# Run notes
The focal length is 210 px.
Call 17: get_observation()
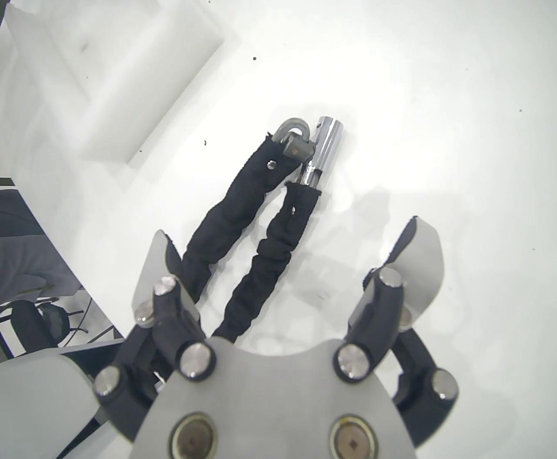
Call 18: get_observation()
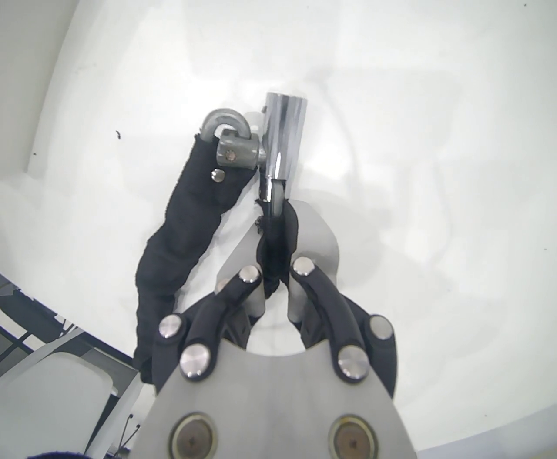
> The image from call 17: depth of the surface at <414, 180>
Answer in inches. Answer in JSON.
{"result_in": 5.7}
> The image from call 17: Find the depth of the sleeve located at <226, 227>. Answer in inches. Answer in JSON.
{"result_in": 6.6}
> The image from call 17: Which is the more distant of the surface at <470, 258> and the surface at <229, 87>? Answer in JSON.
{"result": "surface at <229, 87>"}
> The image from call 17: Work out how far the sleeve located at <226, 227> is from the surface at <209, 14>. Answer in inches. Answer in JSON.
{"result_in": 7.3}
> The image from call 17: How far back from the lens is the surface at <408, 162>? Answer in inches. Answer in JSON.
{"result_in": 5.7}
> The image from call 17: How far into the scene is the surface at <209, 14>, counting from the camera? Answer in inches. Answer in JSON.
{"result_in": 6.6}
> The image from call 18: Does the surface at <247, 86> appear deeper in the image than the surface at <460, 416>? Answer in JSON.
{"result": false}
